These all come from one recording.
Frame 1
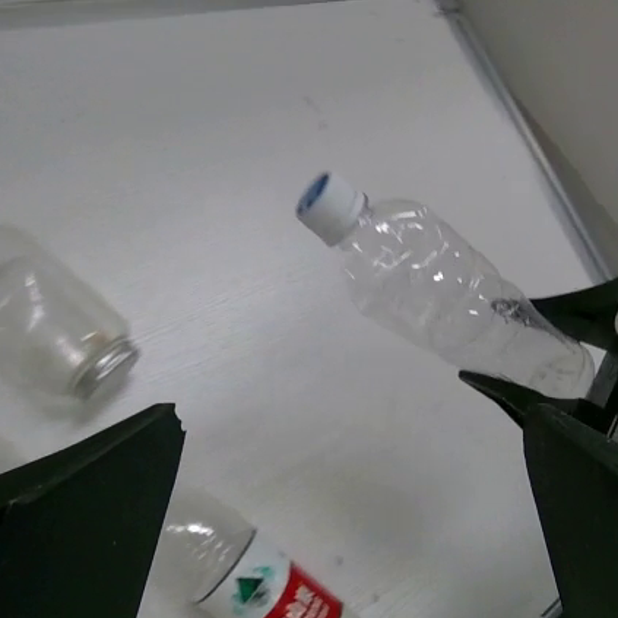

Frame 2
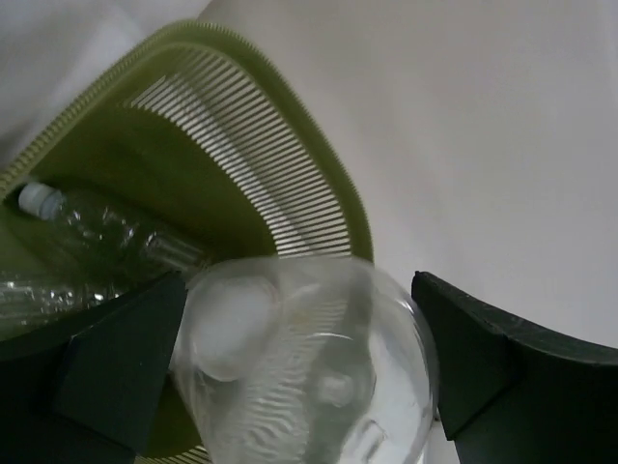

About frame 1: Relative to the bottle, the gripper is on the left.
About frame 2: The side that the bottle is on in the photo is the left.
